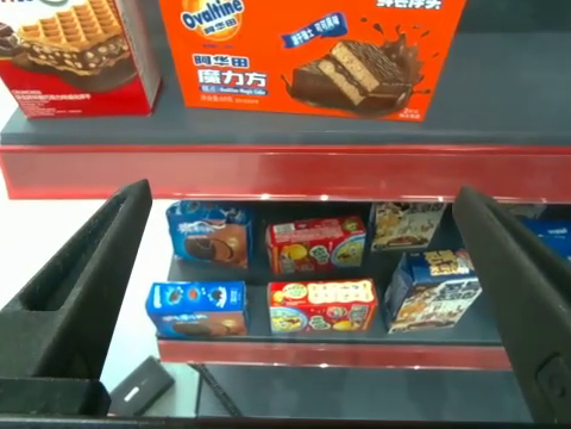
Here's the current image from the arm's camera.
Please report the distance between the lens and the orange chocolate box located at (x=307, y=60).
(a) 144 mm
(b) 220 mm
(c) 94 mm
(d) 335 mm
Answer: b
What depth does the camera see the wafer box located at (x=63, y=54) at?
(a) 219 mm
(b) 309 mm
Answer: a
Can you see whether point (x=264, y=390) or point (x=223, y=157) is farther from the camera?
(a) point (x=223, y=157)
(b) point (x=264, y=390)
Answer: b
What's the distance to point (x=437, y=103) from the camera position?
(a) 273 mm
(b) 171 mm
(c) 438 mm
(d) 107 mm
Answer: a
How far do you reckon point (x=470, y=119) is from point (x=264, y=390)?
(a) 1732 mm
(b) 788 mm
Answer: b
What's the distance from my viewpoint to point (x=470, y=119)?
(a) 1052 mm
(b) 132 mm
(c) 527 mm
(d) 264 mm
Answer: d
